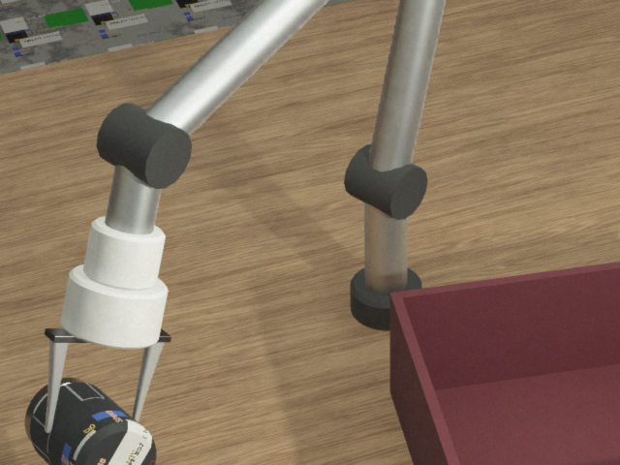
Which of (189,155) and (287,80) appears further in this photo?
(287,80)

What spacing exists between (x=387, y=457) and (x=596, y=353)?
0.231 metres

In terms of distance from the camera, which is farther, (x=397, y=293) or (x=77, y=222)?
(x=77, y=222)

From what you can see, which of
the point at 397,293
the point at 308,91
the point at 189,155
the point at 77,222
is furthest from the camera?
the point at 308,91

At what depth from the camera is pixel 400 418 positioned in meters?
2.007

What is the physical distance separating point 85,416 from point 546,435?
43.6cm

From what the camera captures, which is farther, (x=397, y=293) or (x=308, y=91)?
(x=308, y=91)

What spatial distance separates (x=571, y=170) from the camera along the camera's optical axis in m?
2.319

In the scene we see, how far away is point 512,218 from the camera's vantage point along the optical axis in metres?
2.254

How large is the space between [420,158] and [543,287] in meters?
0.384

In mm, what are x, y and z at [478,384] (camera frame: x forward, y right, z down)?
(2050, 157, 142)

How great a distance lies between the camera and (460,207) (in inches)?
89.40

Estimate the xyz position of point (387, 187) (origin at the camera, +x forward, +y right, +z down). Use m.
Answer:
(2.015, 0.071, -0.041)

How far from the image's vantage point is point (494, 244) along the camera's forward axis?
2.221 m

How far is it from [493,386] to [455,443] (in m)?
0.086

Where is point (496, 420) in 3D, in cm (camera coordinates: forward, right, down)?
(200.9, 17.1, 17.2)

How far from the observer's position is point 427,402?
185.8 cm

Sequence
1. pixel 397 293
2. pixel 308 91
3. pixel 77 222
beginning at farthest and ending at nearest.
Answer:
pixel 308 91 → pixel 77 222 → pixel 397 293

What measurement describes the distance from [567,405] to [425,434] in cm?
19.5

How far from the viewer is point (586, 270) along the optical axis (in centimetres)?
199.3

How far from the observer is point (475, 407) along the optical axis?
2024mm

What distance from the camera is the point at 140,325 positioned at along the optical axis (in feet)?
5.909

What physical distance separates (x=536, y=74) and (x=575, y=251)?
32.2 centimetres
